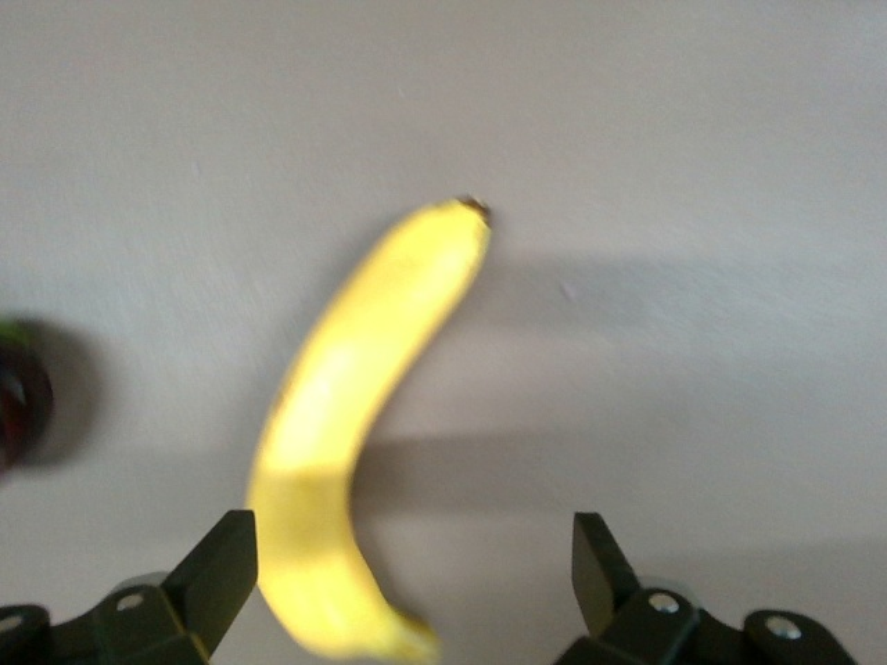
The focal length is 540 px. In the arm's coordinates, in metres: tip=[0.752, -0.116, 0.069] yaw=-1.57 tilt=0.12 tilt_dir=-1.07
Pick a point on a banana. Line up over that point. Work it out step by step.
Banana: at (398, 297)
Where the gripper would land: (407, 477)
Offset right in the picture ≈ -0.003 m
Offset up in the picture ≈ 0.076 m
Picture right, in the arm's axes = (cos(yaw), sin(yaw)) = (cos(-1.57), sin(-1.57)) = (0.001, -1.000)
Picture up, in the arm's axes = (-sin(yaw), cos(yaw)) = (1.000, 0.001)
Move = offset right · picture right + offset up · picture up = -0.003 · (0.001, -1.000) + 0.076 · (1.000, 0.001) = (0.076, 0.003) m
New position = tip + move = (0.752, -0.116) + (0.076, 0.003) = (0.828, -0.113) m
Distance to move = √(0.076² + 0.003²) = 0.076 m
Lined up before the move (within 0.02 m)? 0.076 ≥ 0.02, so no
